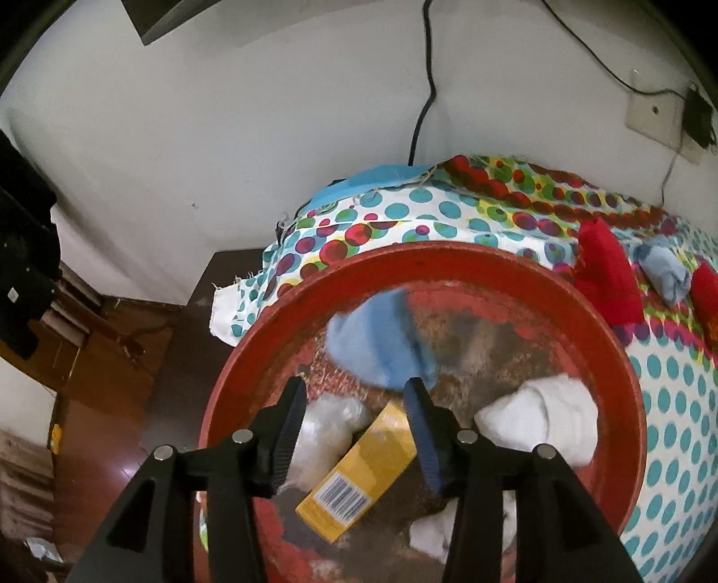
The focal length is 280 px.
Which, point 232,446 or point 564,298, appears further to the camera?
point 564,298

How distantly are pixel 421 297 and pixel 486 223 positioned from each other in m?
0.11

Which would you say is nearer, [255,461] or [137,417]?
[255,461]

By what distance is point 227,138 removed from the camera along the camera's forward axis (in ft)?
1.08

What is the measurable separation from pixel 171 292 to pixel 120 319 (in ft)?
2.93

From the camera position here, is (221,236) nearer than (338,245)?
No

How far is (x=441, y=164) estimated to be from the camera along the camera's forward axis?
25.8 cm

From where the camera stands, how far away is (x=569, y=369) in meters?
0.16

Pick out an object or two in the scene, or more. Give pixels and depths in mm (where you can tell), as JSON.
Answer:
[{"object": "yellow box", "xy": [359, 476], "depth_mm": 127}, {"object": "light blue sock", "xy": [377, 341]}, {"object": "round red tray", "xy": [449, 256], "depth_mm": 212}, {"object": "clear plastic bag", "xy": [323, 426]}]

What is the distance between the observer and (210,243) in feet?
1.94

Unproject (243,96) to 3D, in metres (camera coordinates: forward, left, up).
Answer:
(0.265, 0.147, 0.284)

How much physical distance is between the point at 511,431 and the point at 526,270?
4.76 inches

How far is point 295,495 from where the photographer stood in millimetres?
169

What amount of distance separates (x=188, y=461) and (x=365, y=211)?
10.26 inches

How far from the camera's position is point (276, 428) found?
80 mm

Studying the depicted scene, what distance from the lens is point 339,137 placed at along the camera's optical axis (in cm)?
30.8

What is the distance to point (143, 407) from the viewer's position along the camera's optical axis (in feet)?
3.30

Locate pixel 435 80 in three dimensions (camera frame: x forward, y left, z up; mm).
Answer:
(211, -88, 247)
